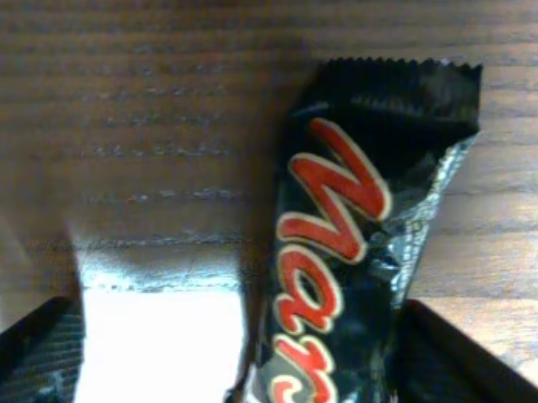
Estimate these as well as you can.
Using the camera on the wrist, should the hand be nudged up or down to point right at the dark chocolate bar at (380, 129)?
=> up
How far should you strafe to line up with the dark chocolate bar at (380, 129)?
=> 0.9 inches to the right
